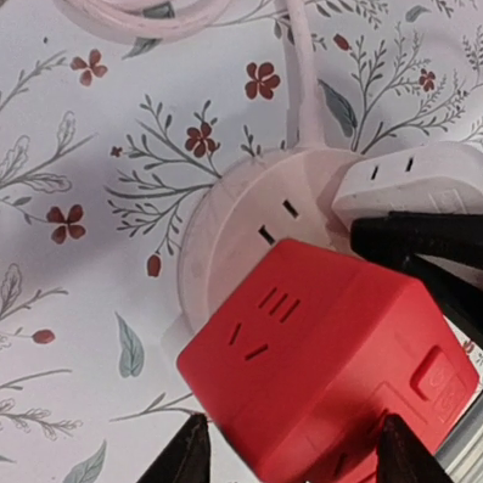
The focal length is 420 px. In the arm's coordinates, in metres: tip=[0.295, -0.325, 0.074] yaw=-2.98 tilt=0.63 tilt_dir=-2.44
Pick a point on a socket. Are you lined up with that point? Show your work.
Socket: at (274, 197)
Spot straight below the gripper: (294, 436)
Gap right in the picture ≈ 0.023 m (as if seen from straight overhead; perspective puts the point's pixel left of the landing spot)
Gap up in the picture ≈ 0.054 m
Picture right, in the arm's axes = (cos(yaw), sin(yaw)) = (cos(-2.98), sin(-2.98)) = (-0.987, -0.161)
Picture up, in the arm's axes = (-sin(yaw), cos(yaw)) = (0.161, -0.987)
Move = gap right × picture right + gap up × picture up = 0.023 × (-0.987, -0.161) + 0.054 × (0.161, -0.987) = (-0.014, -0.057) m
Goal = tip + move = (0.295, -0.325) + (-0.014, -0.057) = (0.281, -0.382) m
Distance to move = √((-0.014)² + (-0.057)²) = 0.059 m
Lined up (within 0.02 m)? 0.059 ≥ 0.02, so no
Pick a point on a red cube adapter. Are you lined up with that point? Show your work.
Red cube adapter: at (330, 342)
Spot straight below the gripper: (294, 436)
Gap right in the picture ≈ 0.008 m
Gap up in the picture ≈ 0.025 m
Picture right, in the arm's axes = (cos(yaw), sin(yaw)) = (cos(-2.98), sin(-2.98)) = (-0.987, -0.161)
Picture up, in the arm's axes = (-sin(yaw), cos(yaw)) = (0.161, -0.987)
Move = gap right × picture right + gap up × picture up = 0.008 × (-0.987, -0.161) + 0.025 × (0.161, -0.987) = (-0.004, -0.026) m
Goal = tip + move = (0.295, -0.325) + (-0.004, -0.026) = (0.291, -0.351) m
Distance to move = √((-0.004)² + (-0.026)²) = 0.026 m
Lined up (within 0.02 m)? 0.026 ≥ 0.02, so no
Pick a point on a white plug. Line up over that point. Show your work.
White plug: at (438, 178)
Spot straight below the gripper: (294, 436)
Gap right in the picture ≈ 0.049 m
Gap up in the picture ≈ 0.062 m
Picture right, in the arm's axes = (cos(yaw), sin(yaw)) = (cos(-2.98), sin(-2.98)) = (-0.987, -0.161)
Picture up, in the arm's axes = (-sin(yaw), cos(yaw)) = (0.161, -0.987)
Move = gap right × picture right + gap up × picture up = 0.049 × (-0.987, -0.161) + 0.062 × (0.161, -0.987) = (-0.038, -0.069) m
Goal = tip + move = (0.295, -0.325) + (-0.038, -0.069) = (0.257, -0.394) m
Distance to move = √((-0.038)² + (-0.069)²) = 0.079 m
Lined up before the move (within 0.02 m)? 0.079 ≥ 0.02, so no
